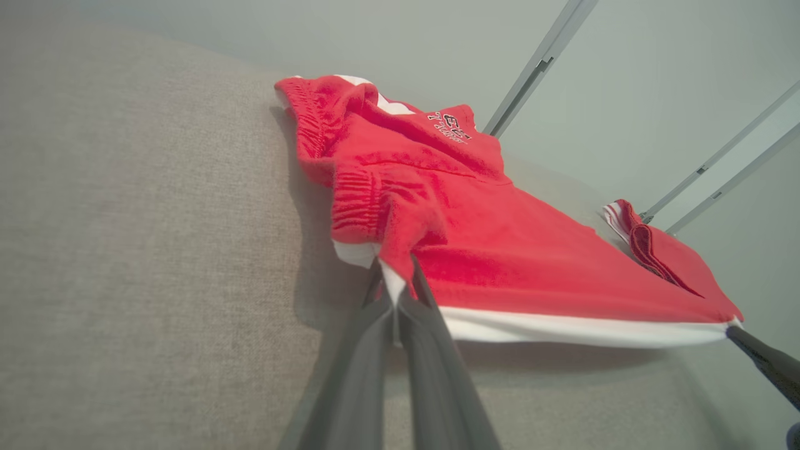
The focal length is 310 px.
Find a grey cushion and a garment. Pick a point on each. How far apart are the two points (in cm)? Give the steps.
Grey cushion: pixel (182, 292), depth ≈ 11.6 cm
Garment: pixel (576, 302), depth ≈ 16.4 cm
Difference in the image plane ≈ 18.0 cm
Depth difference = 16.4 − 11.6 = 4.8 cm
Straight-line distance = √(difference in the image plane² + depth difference²) = √(18.0² + 4.8²) = 18.6 cm
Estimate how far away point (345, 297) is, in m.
0.149
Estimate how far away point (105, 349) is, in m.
0.095
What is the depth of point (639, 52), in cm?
76.9
